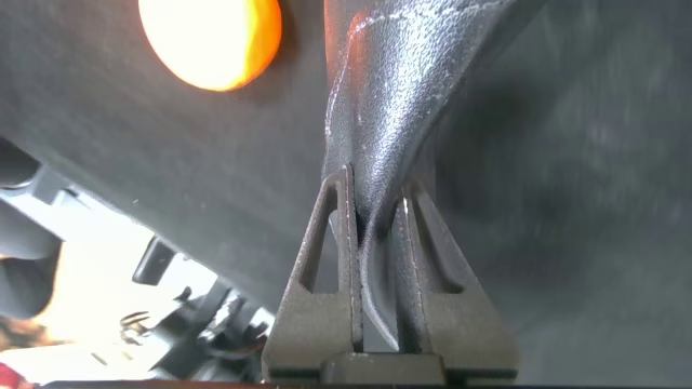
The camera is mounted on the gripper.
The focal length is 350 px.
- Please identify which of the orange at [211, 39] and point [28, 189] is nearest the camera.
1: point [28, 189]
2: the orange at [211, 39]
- 2: the orange at [211, 39]
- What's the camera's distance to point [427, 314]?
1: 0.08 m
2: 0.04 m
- 1: 0.08 m
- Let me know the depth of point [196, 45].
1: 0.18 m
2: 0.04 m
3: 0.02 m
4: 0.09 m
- 1: 0.18 m
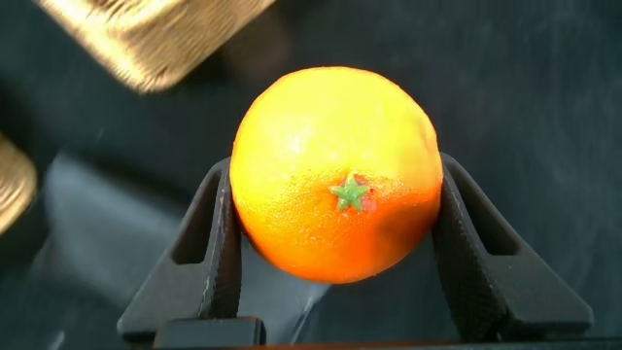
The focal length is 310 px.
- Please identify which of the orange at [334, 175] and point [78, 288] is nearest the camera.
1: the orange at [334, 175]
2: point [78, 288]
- 1: the orange at [334, 175]
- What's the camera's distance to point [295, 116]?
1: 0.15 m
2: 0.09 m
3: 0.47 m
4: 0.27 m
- 2: 0.09 m
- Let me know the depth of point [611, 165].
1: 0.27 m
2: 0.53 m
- 1: 0.27 m
